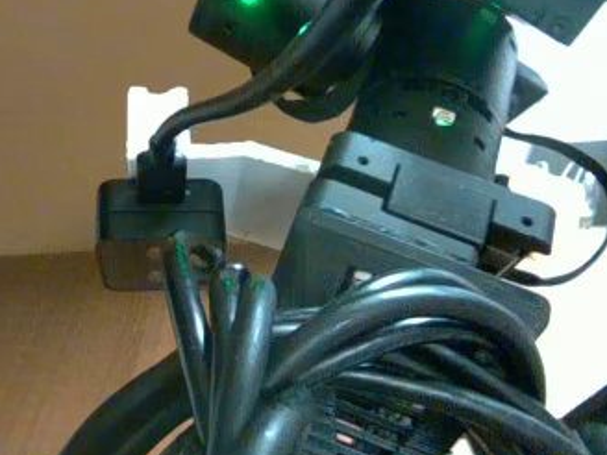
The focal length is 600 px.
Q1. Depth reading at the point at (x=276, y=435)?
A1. ~8 cm

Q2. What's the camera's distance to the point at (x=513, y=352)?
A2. ~11 cm

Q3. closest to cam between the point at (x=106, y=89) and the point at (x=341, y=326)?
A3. the point at (x=341, y=326)

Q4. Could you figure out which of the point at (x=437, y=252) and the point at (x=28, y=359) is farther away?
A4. the point at (x=28, y=359)

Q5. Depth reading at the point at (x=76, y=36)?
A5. ~74 cm

